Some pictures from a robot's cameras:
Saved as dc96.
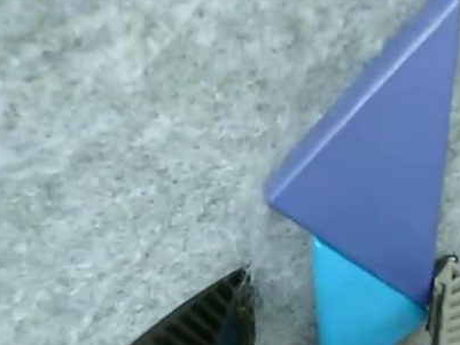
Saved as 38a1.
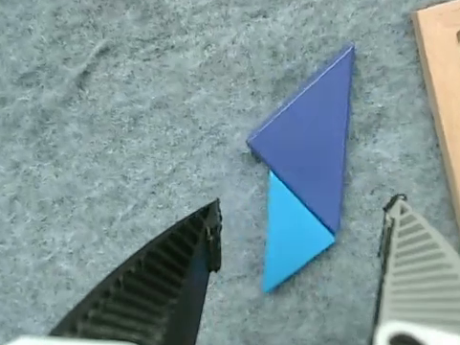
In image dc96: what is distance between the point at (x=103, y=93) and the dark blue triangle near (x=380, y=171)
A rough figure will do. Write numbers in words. two inches
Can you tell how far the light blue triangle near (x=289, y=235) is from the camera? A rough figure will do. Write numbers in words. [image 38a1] six inches
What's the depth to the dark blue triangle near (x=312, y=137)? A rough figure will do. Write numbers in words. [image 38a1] six inches
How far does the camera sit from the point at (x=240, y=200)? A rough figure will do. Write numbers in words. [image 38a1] six inches
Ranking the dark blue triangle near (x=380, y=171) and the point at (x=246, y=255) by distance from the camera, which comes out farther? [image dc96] the point at (x=246, y=255)
